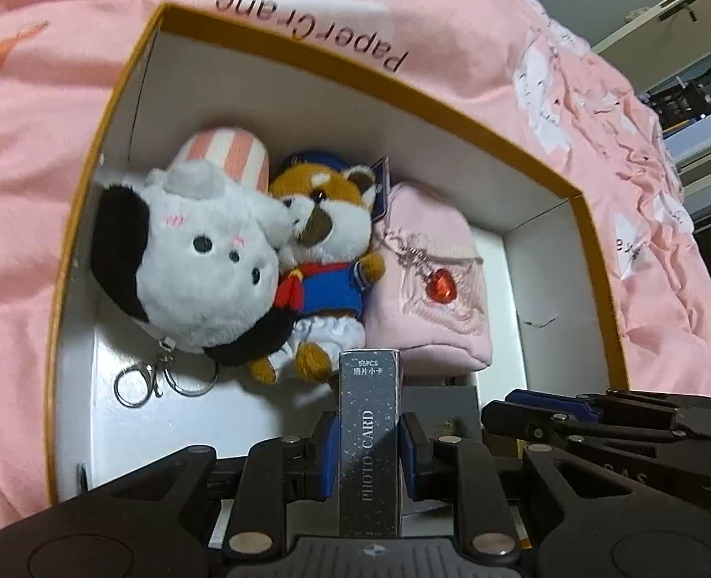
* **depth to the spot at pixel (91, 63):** 191 mm.
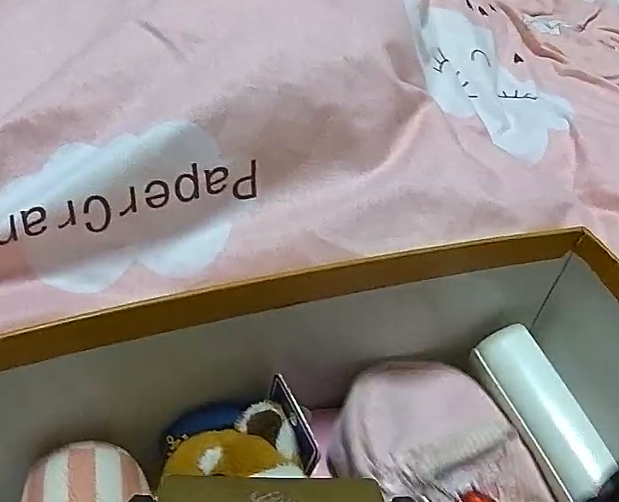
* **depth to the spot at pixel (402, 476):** 226 mm.
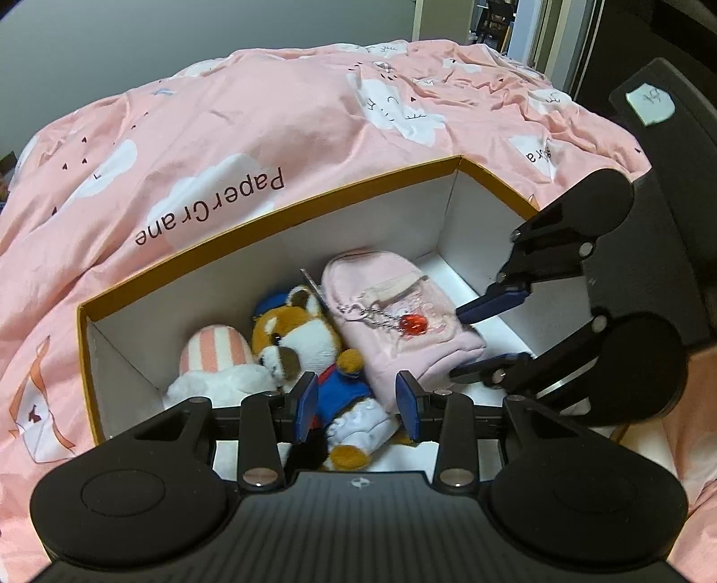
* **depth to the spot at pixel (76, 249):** 248 mm.
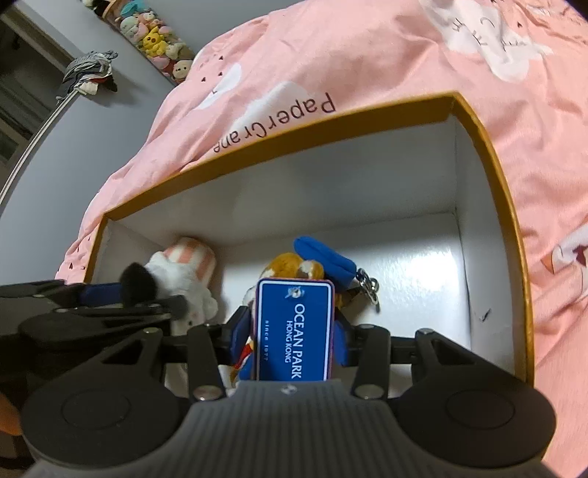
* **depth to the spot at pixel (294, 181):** 176 mm.
